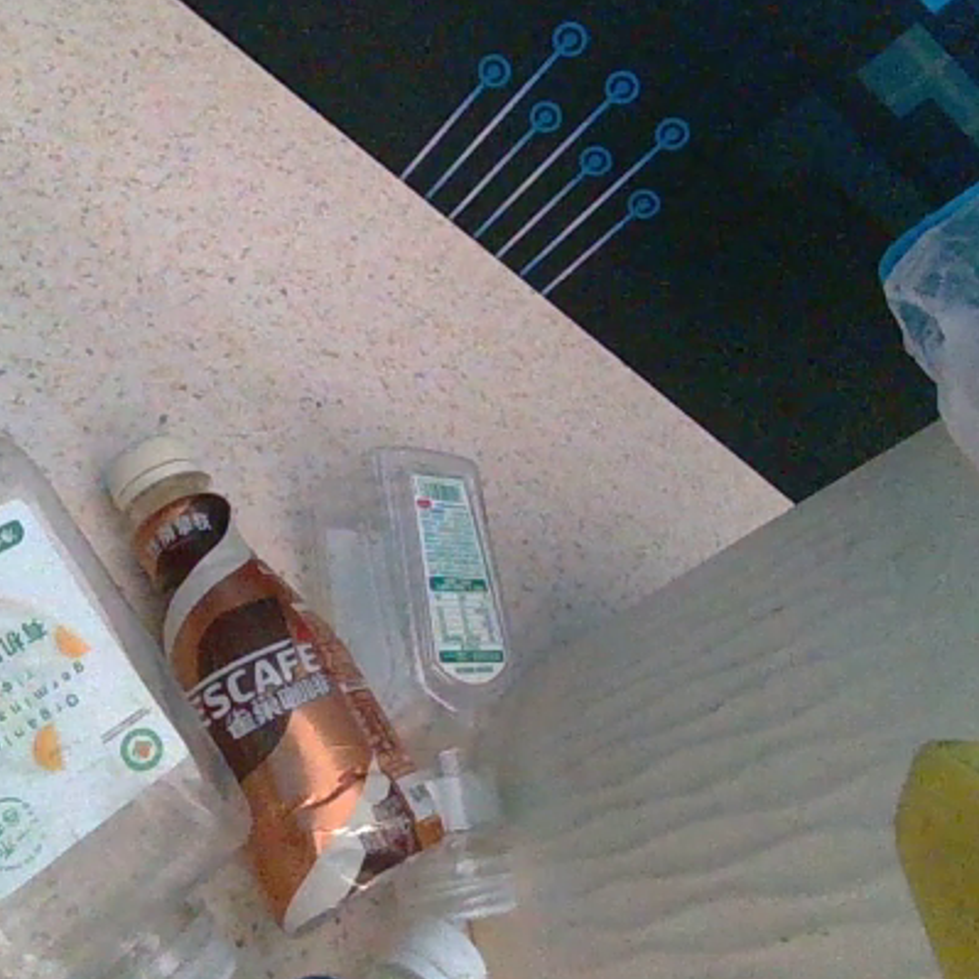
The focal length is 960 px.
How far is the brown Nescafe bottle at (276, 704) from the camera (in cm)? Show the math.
Physical span ≈ 16.0 cm
Edges: (145, 441), (367, 885)
Apparent span = √((367 - 145)² + (885 - 441)²) = 496 px
Distance from the camera = focal length · physical span / apparent span = 960 · 16.0 / 496 = 31.0 cm
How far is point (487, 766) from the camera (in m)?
0.337
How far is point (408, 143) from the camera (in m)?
0.542
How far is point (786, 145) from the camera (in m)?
0.492
